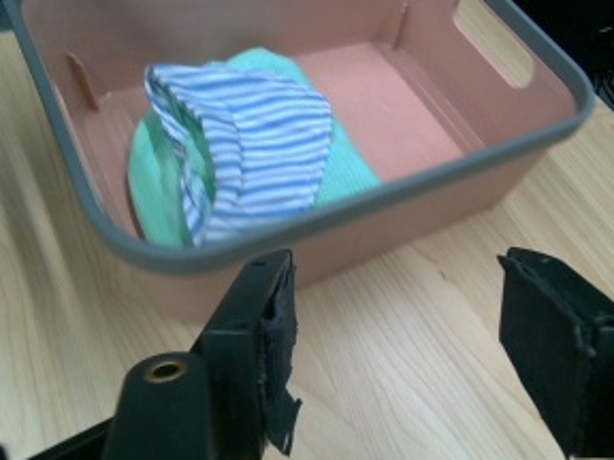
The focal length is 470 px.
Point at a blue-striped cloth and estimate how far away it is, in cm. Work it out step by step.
Position in the image: (261, 118)
Endpoints: (177, 155), (330, 109)
Apparent size = sqrt((330 - 177)^2 + (155 - 109)^2) = 160 px
Real size ≈ 9.7 cm
Distance from the camera = focal length * real size / apparent size = 470 * 9.7 / 160 = 28.5 cm
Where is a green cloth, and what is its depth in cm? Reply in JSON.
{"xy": [154, 169], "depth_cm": 27.0}
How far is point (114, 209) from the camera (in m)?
0.26
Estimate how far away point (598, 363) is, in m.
0.07
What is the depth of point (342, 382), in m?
0.24
